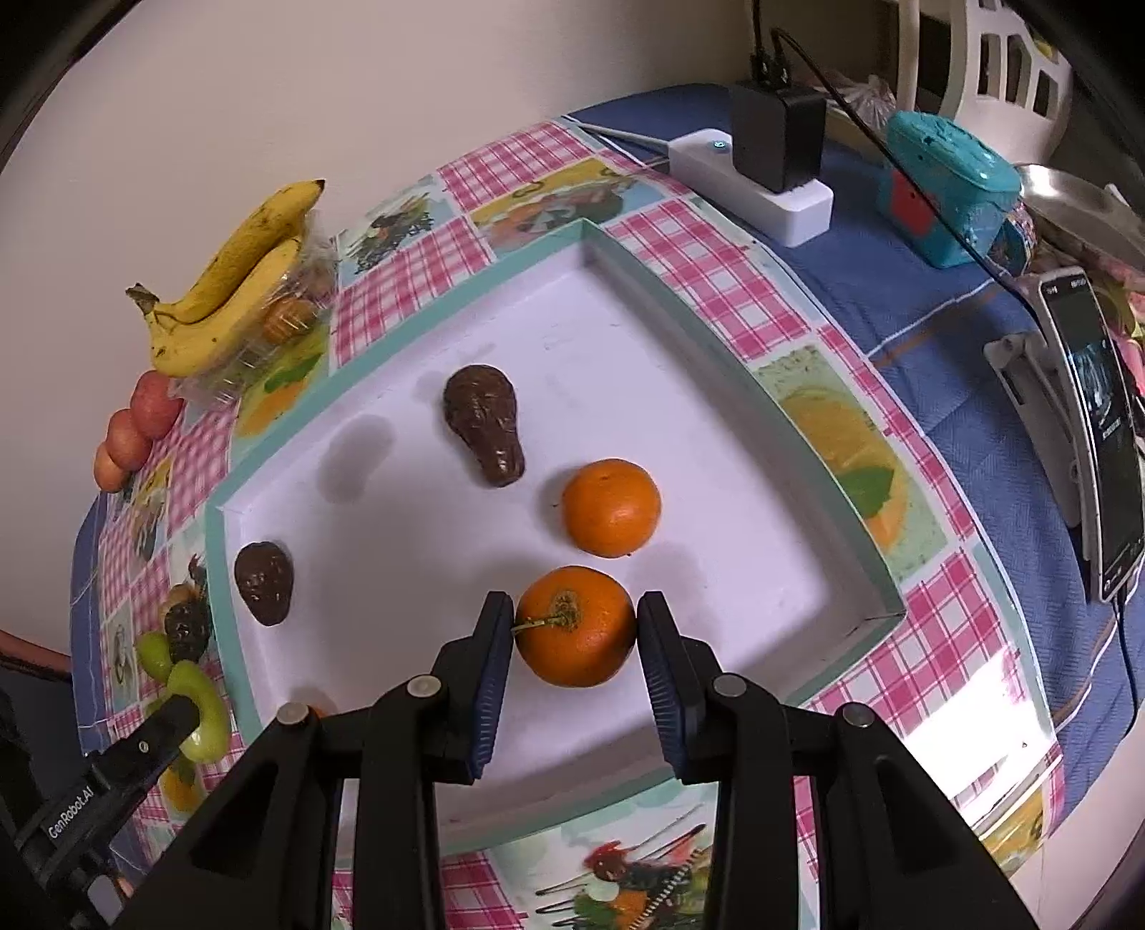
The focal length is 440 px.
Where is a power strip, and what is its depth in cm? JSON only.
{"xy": [796, 214], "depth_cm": 18.9}
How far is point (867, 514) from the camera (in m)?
0.152
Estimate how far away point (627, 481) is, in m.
0.151
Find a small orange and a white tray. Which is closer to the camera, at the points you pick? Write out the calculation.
Small orange: at (610, 501), depth ≈ 14.8 cm
White tray: at (391, 528), depth ≈ 20.4 cm
Comparison: 14.8 < 20.4
Closer: small orange
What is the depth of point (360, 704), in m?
0.178
